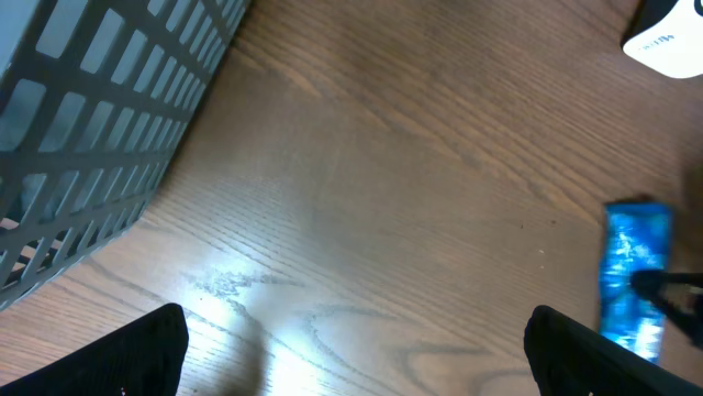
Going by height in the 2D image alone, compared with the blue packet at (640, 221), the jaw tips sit lower.
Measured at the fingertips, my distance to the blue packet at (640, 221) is 17.5 in.
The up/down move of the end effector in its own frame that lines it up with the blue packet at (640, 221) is 5.0 in down.
